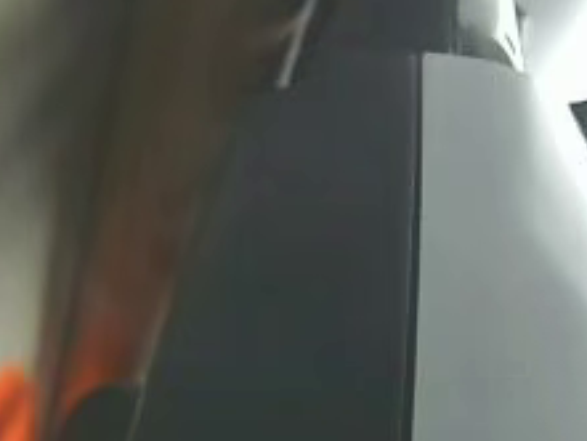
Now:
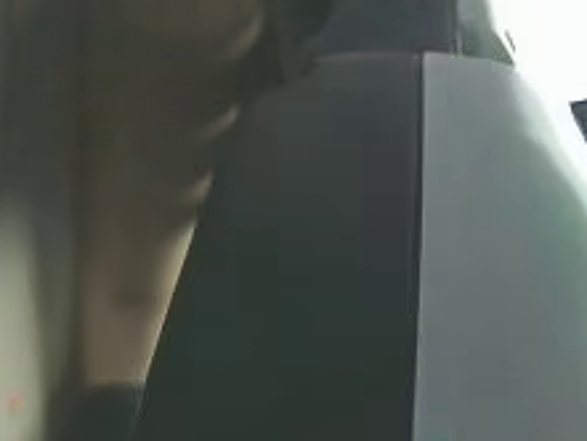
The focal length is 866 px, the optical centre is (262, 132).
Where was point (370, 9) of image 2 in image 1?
on the gripper
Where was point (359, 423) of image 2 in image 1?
on the gripper
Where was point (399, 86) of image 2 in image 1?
on the gripper
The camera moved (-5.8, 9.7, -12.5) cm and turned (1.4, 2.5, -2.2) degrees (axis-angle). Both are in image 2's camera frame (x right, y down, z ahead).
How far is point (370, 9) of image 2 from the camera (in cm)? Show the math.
Match in image 1: it moves with the camera, so can't triangulate
Depth by eye ~ 9.0 cm
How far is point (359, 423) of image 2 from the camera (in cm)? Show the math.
Match in image 1: it moves with the camera, so can't triangulate
Depth by eye ~ 5.7 cm
